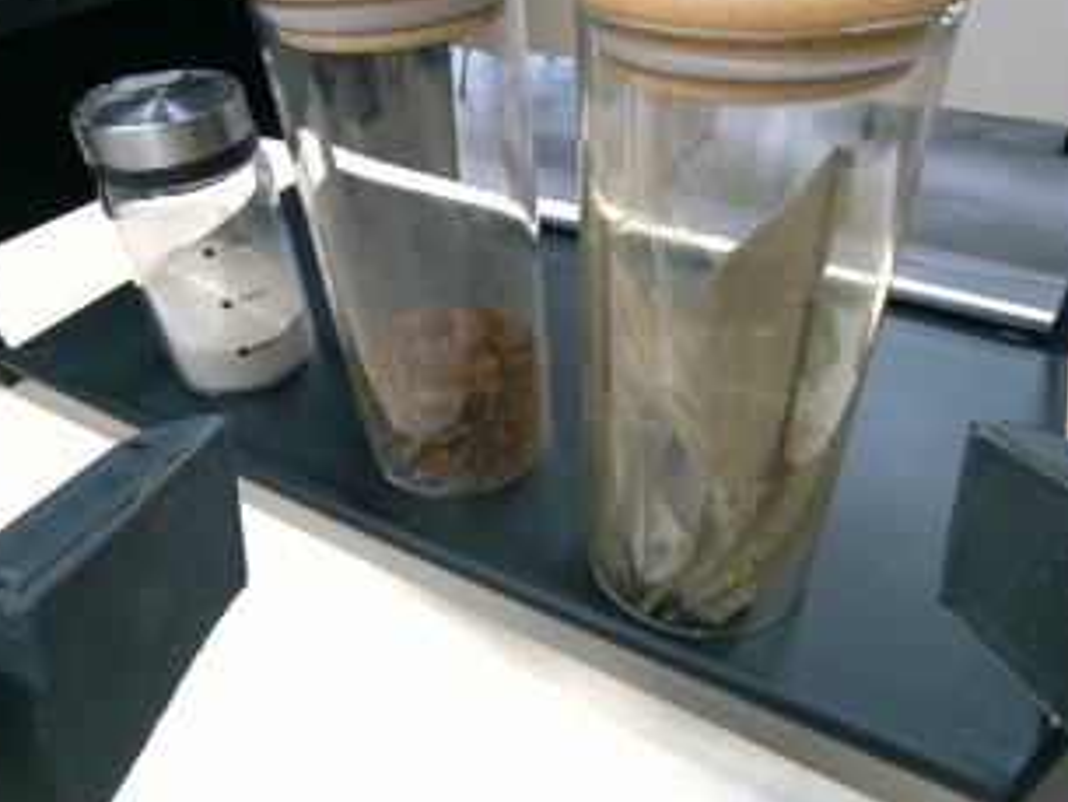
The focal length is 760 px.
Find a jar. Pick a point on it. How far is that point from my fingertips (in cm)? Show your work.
Where the fingertips would meet: pixel (577, 436), depth ~ 11.2 cm
Jar: pixel (397, 54), depth ~ 16.4 cm
Ahead = object depth - fingertip depth = 16.4 - 11.2 = 5.2 cm
Right of the fingertips ~ -3.5 cm
Down from the fingertips ~ -8.0 cm
Total distance = sqrt(ahead**2 + right**2 + down**2) = sqrt(5.2**2 + (-3.5)**2 + (-8.0)**2) = 10.2 cm
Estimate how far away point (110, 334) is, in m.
0.34
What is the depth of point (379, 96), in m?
0.17
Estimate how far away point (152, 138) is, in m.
0.23
